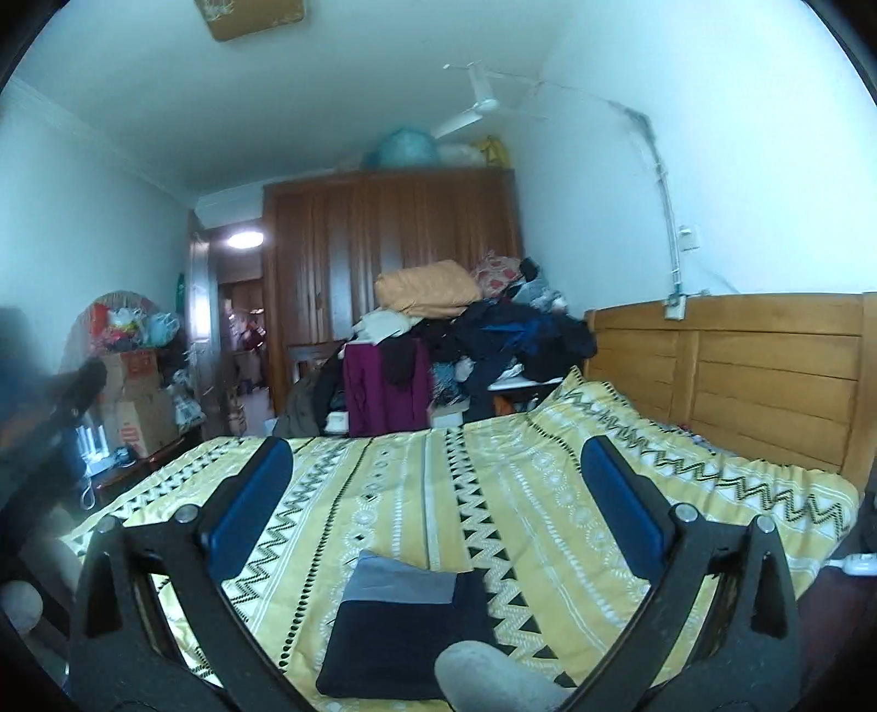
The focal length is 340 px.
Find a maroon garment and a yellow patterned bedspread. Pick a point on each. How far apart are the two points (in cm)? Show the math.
Maroon garment: pixel (379, 406), depth ≈ 172.2 cm
Yellow patterned bedspread: pixel (494, 495), depth ≈ 86.7 cm
Difference in the image plane ≈ 46.6 cm
Depth difference = 172.2 - 86.7 = 85.5 cm
Total distance = √(difference in the image plane² + depth difference²) = √(46.6² + 85.5²) = 97.4 cm
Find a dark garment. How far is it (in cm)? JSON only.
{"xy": [400, 614], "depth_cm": 42.4}
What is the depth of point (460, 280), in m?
2.033
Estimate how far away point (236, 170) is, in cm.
224.0
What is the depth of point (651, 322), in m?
1.070
